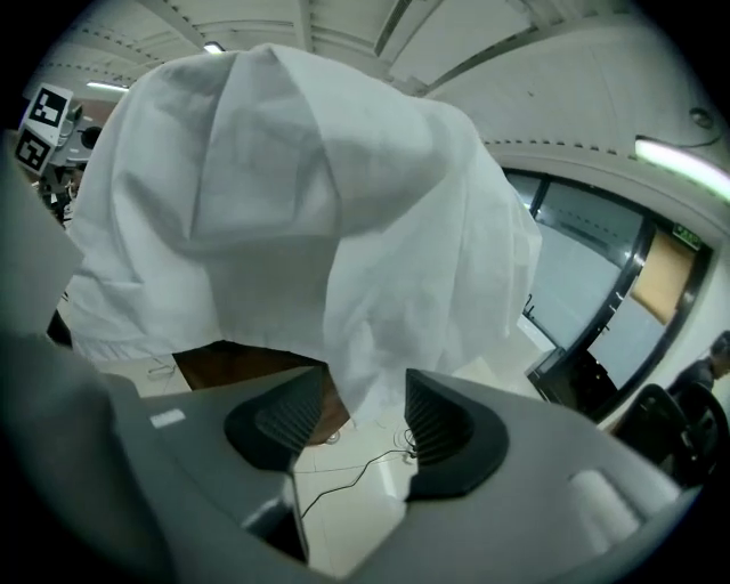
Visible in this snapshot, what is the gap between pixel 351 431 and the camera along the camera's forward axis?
2.432 feet

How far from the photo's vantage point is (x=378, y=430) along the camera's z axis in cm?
78.8

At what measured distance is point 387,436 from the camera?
0.776 meters
